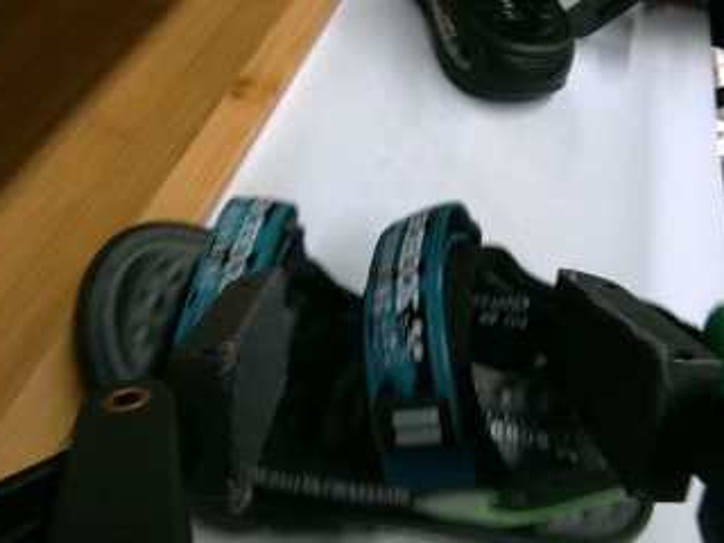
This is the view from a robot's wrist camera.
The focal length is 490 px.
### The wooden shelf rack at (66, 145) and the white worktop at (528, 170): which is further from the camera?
the white worktop

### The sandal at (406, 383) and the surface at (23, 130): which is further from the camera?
the surface at (23, 130)

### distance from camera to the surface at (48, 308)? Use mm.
roughly 173 millimetres

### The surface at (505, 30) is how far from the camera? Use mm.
roughly 248 millimetres

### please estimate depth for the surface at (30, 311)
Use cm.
roughly 17.2 centimetres

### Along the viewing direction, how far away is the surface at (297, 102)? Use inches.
roughly 9.5 inches

